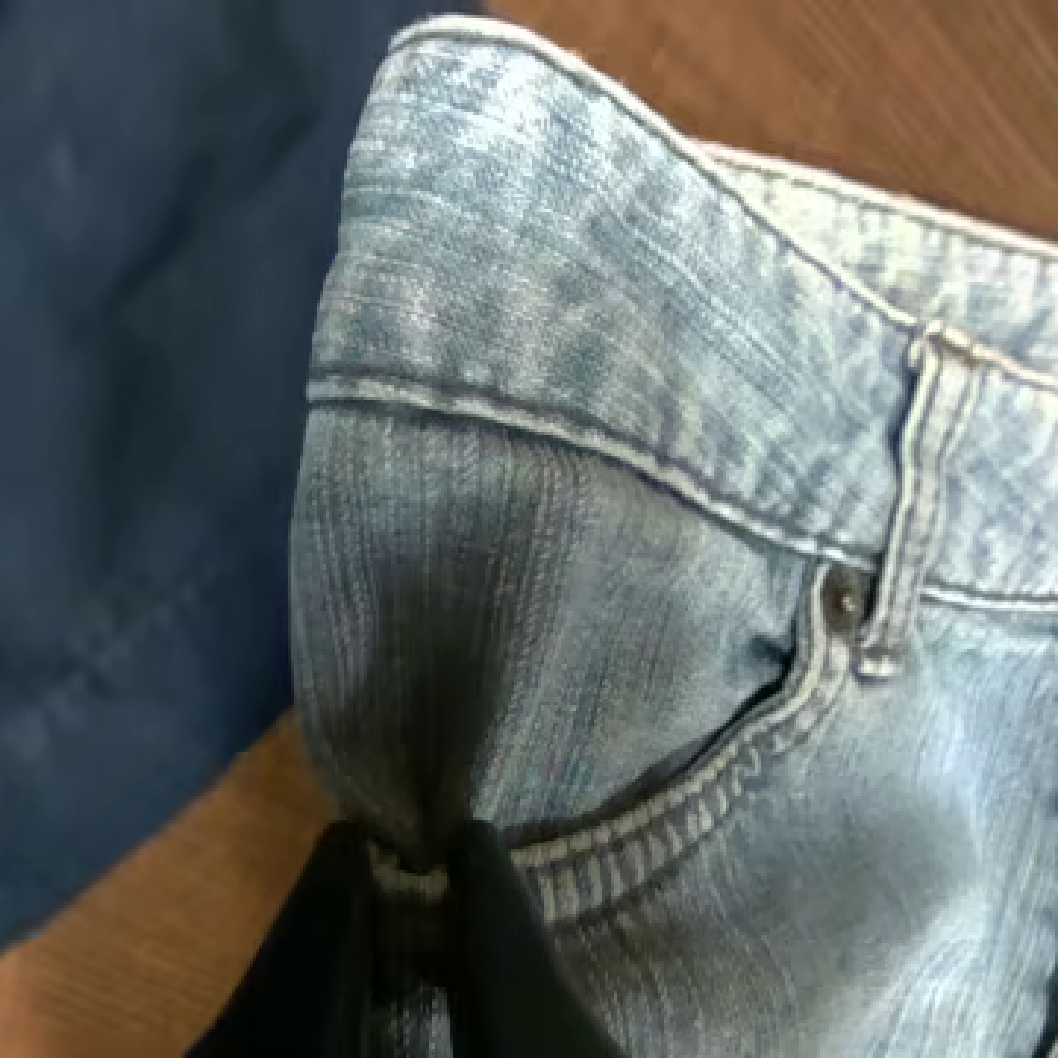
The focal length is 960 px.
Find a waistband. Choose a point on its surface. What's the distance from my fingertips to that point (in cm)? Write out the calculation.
Where the fingertips would meet: at (411, 869), depth ≈ 9.5 cm
Waistband: at (615, 289), depth ≈ 13.8 cm
Ahead = object depth - fingertip depth = 13.8 - 9.5 = 4.3 cm
Right of the fingertips ≈ 2.9 cm
Down from the fingertips ≈ -6.9 cm
Distance = √(ahead² + right² + down²) = √(4.3² + 2.9² + (-6.9)²) = 8.6 cm
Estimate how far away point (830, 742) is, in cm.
17.1
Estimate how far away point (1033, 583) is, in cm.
18.0
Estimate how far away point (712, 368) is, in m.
0.147
